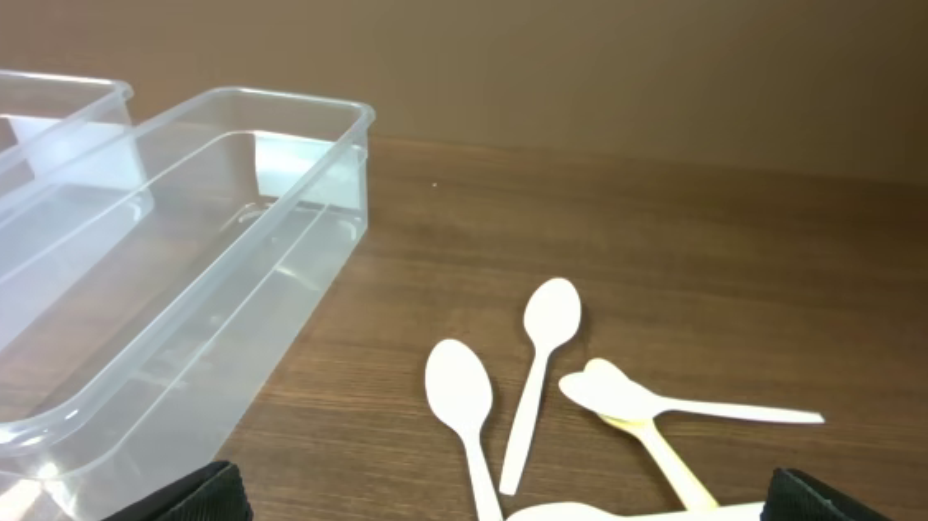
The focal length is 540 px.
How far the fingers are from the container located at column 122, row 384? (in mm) 171 mm
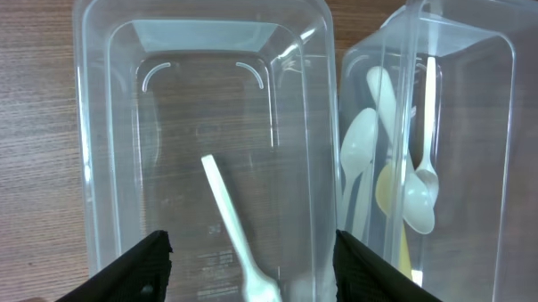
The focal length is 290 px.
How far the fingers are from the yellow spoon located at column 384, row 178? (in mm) 209 mm
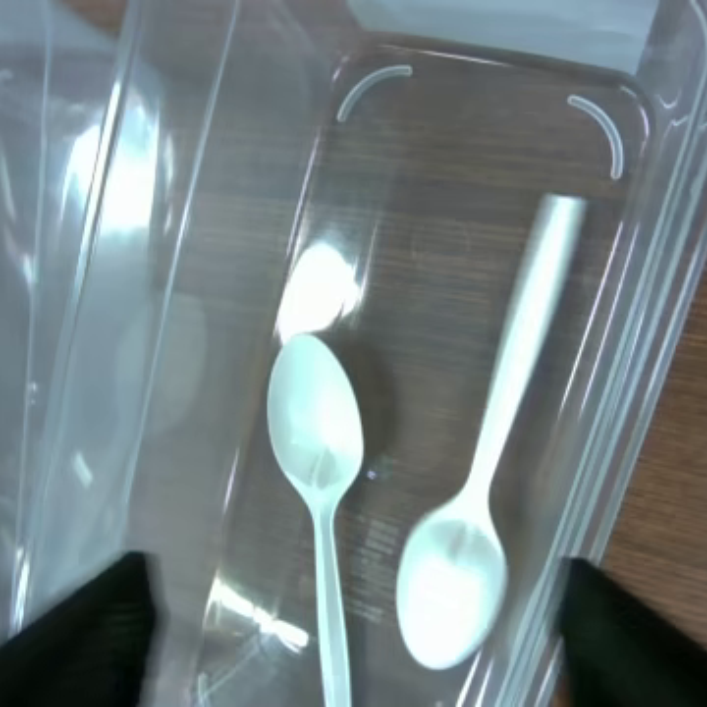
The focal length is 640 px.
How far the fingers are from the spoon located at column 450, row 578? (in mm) 147 mm
